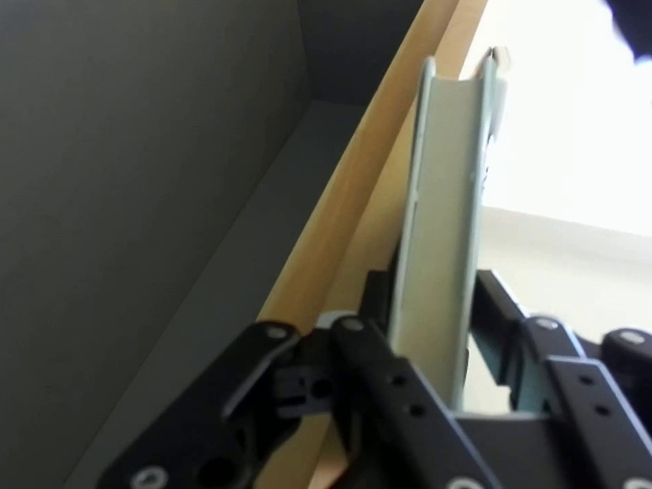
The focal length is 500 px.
[INFO] depth at the spot at pixel x=192, y=70 (millimetres): 454
[INFO] closer one (the spot at pixel x=550, y=223, the spot at pixel x=62, y=253): spot at pixel x=62, y=253
[INFO] camera-to-spot at pixel x=38, y=164 distance (millimetres): 322
[INFO] lens-to-spot at pixel x=569, y=298 distance (millimetres): 844
[INFO] the spot at pixel x=55, y=57 distance from lens (millimetres): 315
[INFO] camera-to-spot at pixel x=395, y=60 distance (millimetres): 396
[INFO] distance between the spot at pixel x=569, y=298 and the spot at pixel x=38, y=164 (millimetres): 808
